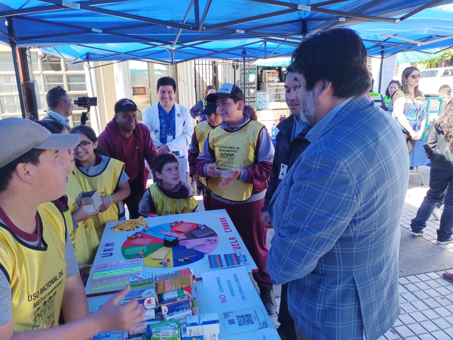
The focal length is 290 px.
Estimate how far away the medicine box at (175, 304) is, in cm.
124.0
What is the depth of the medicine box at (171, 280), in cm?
132.5
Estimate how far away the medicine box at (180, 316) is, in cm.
120.2
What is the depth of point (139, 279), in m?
1.468
